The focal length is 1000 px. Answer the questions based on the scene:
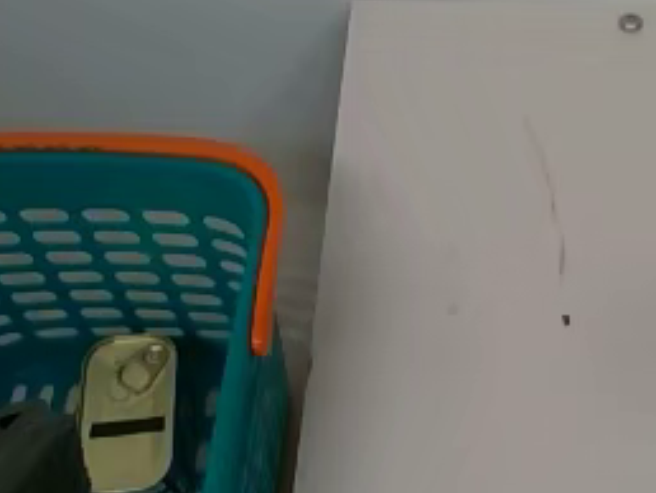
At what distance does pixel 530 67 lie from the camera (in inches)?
23.05

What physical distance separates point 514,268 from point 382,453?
121 millimetres

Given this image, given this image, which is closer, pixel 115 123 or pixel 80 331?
pixel 80 331

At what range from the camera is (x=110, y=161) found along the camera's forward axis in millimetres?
539

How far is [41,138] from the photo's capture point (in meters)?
0.55

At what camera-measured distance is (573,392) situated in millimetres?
471

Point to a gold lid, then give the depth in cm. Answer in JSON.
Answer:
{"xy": [128, 410], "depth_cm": 60.4}

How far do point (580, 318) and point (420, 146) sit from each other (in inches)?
5.51

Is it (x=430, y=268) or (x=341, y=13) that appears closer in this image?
(x=430, y=268)

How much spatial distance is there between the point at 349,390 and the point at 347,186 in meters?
0.12

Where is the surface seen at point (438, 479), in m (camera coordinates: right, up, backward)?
(0.052, -0.109, -0.458)

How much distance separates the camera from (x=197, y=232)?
1.857ft

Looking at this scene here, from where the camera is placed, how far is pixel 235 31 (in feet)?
2.21

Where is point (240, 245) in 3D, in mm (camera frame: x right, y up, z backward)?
(-45, 0, -552)

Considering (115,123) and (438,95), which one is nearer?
(438,95)

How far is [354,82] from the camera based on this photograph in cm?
59.8

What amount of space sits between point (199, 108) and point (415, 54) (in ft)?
0.64

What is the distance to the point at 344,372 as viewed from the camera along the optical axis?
0.50 meters
